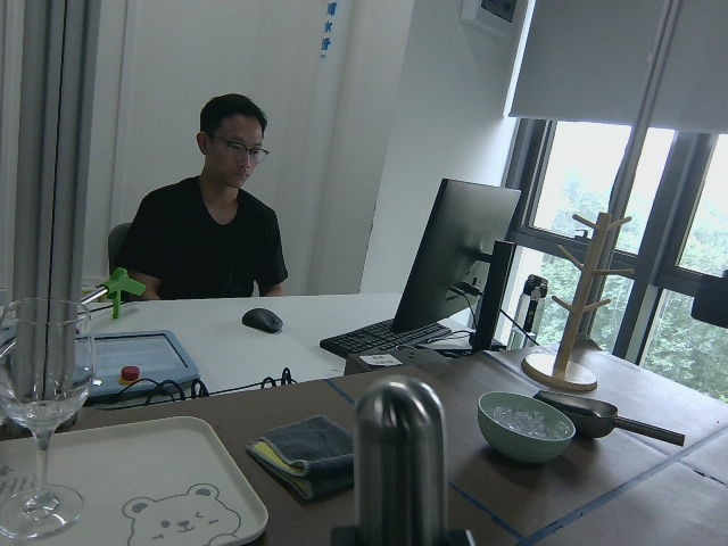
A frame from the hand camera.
- range to the surface at (419,48) (feet): 8.0
- the surface at (257,347) distance from lens (feet): 4.1
- the surface at (236,365) distance to camera (feet): 3.7
- the surface at (189,290) distance from lens (feet): 5.4
- distance from camera to the surface at (121,265) (feet): 5.2
- farther of the surface at (385,360) and the surface at (689,471): surface at (385,360)
